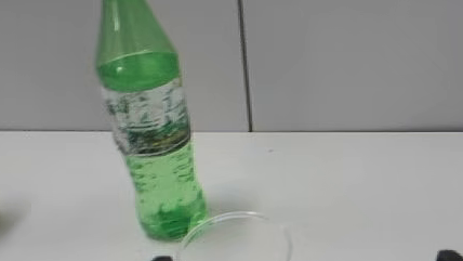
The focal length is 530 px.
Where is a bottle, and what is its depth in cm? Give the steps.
Location: (139, 72)
Edge pixels: (106, 105), (181, 85)
Size in pixels = sqrt((181 - 106)**2 + (105 - 85)**2) = 78 px
Real size ~ 5.4 cm
Depth = focal length * real size / size in pixels = 530 * 5.4 / 78 = 36.7 cm
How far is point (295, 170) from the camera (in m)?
0.541
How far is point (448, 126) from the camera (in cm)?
59.5
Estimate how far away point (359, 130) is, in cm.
60.1
